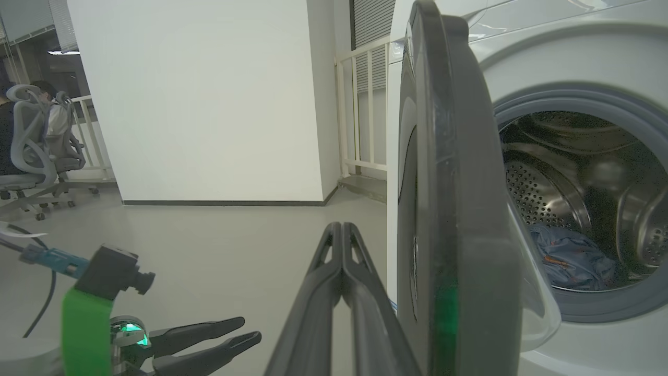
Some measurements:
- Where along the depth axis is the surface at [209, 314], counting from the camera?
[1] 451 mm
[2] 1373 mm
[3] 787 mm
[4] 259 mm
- [3] 787 mm
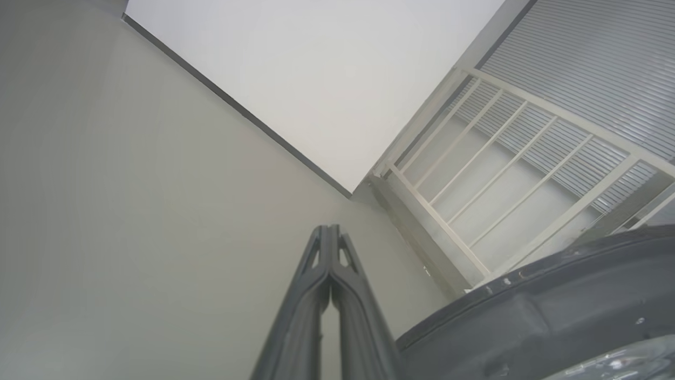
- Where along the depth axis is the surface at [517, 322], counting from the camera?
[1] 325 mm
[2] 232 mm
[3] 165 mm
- [3] 165 mm
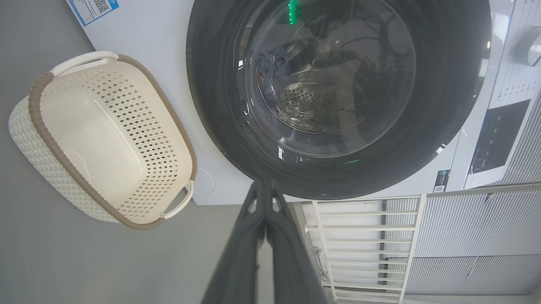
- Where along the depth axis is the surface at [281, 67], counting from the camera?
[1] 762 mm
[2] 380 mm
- [2] 380 mm
